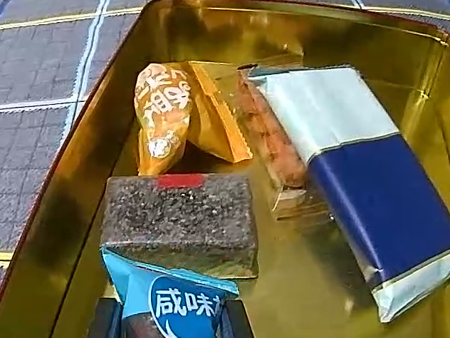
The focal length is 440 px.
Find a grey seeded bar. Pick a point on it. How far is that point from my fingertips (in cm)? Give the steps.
Where the fingertips would meet: at (171, 316), depth: about 13.1 cm
Grey seeded bar: at (172, 219), depth: about 16.5 cm
Forward = object depth - fingertip depth = 16.5 - 13.1 = 3.4 cm
Right of the fingertips: about 0.1 cm
Down from the fingertips: about -2.8 cm
Total distance = sqrt(forward^2 + right^2 + down^2) = sqrt(3.4^2 + 0.1^2 + (-2.8)^2) = 4.4 cm
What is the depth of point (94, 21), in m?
0.317
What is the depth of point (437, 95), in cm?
21.5
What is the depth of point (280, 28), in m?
0.231
